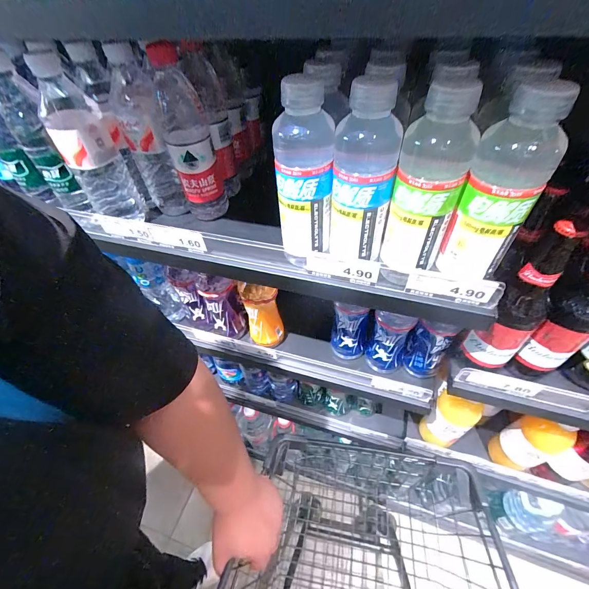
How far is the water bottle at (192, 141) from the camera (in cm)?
43.5
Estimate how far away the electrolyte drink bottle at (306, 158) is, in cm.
35.1
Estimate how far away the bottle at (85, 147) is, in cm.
42.3
